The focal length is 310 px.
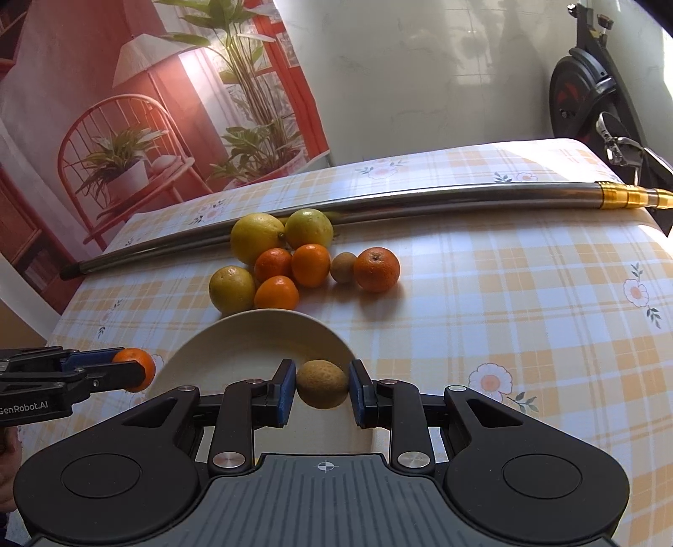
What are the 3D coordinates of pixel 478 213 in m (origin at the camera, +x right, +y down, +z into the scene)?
(0.154, -0.080, 0.277)

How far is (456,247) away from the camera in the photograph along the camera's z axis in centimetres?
26.1

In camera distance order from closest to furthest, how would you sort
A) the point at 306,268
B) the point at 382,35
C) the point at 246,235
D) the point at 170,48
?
the point at 306,268, the point at 246,235, the point at 170,48, the point at 382,35

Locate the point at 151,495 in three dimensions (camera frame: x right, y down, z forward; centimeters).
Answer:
(-3.1, 3.7, 4.2)

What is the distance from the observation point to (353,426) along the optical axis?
0.18 metres

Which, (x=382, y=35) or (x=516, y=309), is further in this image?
(x=382, y=35)

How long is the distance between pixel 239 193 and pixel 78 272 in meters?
0.39

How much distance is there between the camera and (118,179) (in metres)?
0.78

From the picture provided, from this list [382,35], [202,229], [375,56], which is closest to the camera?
[202,229]

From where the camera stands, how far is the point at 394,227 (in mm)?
303

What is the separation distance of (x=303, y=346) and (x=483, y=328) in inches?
5.28

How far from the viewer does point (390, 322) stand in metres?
0.24

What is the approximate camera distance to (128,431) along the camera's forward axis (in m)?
0.06

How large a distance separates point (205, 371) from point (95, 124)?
34.91 inches

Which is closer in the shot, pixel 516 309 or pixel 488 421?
pixel 488 421

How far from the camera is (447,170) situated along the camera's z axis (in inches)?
13.62

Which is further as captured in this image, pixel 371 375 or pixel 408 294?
pixel 408 294

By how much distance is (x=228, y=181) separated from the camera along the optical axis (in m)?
1.01

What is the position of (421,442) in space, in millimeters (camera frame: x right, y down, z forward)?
(22, 34, 64)

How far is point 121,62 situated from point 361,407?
1.04m

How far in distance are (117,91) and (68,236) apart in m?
0.48

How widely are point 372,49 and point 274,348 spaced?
124.0 cm

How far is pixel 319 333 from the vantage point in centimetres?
22.1
